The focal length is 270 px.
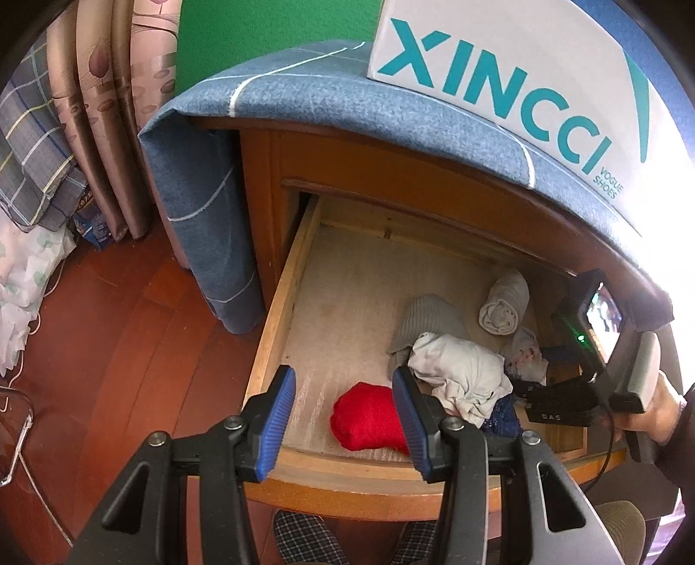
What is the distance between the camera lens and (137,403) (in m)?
0.390

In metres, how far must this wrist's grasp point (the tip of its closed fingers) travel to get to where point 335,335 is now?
0.141

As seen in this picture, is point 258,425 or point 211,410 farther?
point 211,410

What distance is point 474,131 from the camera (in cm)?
8.2

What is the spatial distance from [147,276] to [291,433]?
56.5cm

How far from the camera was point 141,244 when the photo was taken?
1.883 ft

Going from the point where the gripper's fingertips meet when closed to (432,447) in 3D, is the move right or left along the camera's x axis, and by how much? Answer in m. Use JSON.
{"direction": "right", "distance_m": 0.027}

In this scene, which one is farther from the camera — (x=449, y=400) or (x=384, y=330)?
(x=384, y=330)

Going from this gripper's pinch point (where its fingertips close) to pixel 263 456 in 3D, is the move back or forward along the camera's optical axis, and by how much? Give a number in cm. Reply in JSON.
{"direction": "back", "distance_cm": 6.5}

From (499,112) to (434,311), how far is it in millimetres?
198

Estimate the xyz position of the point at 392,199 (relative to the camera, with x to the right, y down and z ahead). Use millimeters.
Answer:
(34, -68, 173)

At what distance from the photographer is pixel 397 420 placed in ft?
0.611

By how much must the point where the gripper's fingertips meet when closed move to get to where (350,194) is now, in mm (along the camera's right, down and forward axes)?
(5, -107, 46)

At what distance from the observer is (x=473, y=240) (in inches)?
12.84

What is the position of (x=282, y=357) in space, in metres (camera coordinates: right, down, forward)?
(-0.058, 0.057, 0.251)

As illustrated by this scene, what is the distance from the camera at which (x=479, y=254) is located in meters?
0.343

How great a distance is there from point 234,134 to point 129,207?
1.900 ft

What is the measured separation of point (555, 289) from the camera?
0.294m

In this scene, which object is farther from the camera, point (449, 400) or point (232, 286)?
point (232, 286)

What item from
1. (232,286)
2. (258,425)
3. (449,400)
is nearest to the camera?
(258,425)

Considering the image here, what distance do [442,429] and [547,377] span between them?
12.77 inches

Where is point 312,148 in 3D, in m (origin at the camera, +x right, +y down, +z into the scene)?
(-0.019, -0.095, 0.150)

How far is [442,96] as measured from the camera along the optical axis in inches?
4.26

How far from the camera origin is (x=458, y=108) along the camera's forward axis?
0.337 ft

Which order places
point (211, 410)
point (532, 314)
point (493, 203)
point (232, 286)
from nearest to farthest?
point (493, 203), point (232, 286), point (532, 314), point (211, 410)

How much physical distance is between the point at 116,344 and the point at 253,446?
0.613m

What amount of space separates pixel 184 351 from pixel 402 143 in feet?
1.752
